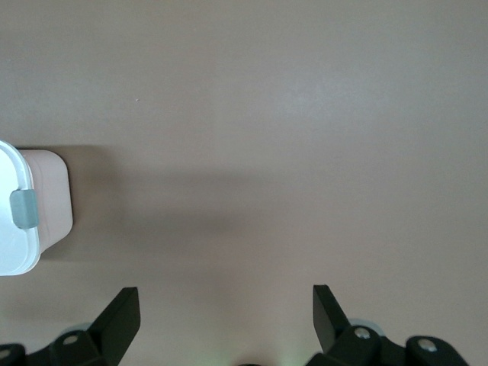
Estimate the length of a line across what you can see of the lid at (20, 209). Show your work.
True span ≈ 21.1 cm
Edges: (20, 153), (20, 274)
Span in the image = 274 − 153 = 121 px
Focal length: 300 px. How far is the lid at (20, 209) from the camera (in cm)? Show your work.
Distance = focal length × true span ÷ span in the image = 300 × 21.1 ÷ 121 = 52.3 cm
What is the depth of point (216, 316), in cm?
66.5
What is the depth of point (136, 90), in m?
0.586
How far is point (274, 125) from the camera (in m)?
0.576
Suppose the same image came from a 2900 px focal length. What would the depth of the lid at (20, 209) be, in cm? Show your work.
Distance = focal length × true span ÷ span in the image = 2900 × 21.1 ÷ 121 = 505.7 cm
